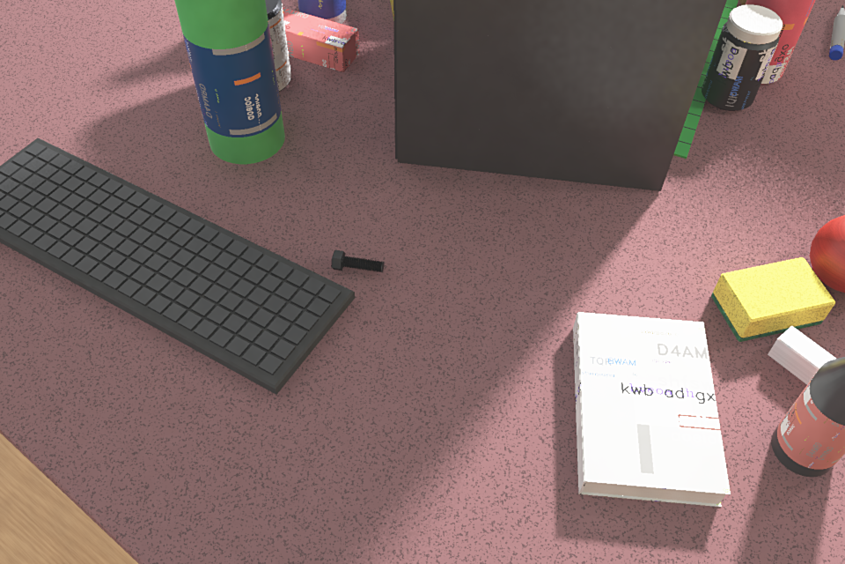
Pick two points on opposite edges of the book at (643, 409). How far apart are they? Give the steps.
True size ≈ 12.4 cm
Edges: (575, 411), (715, 407)
Size in pixels = sqrt((715 - 575)^2 + (411 - 407)^2) = 140 px
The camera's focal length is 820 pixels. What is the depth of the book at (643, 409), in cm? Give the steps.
Distance from the camera = focal length * true size / size in pixels = 820 * 12.4 / 140 = 72.6 cm
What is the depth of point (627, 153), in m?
0.883
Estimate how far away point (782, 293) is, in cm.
78.7
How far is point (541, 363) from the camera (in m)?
0.775
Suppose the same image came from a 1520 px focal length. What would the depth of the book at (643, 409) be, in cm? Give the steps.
Distance from the camera = focal length * true size / size in pixels = 1520 * 12.4 / 140 = 134.6 cm
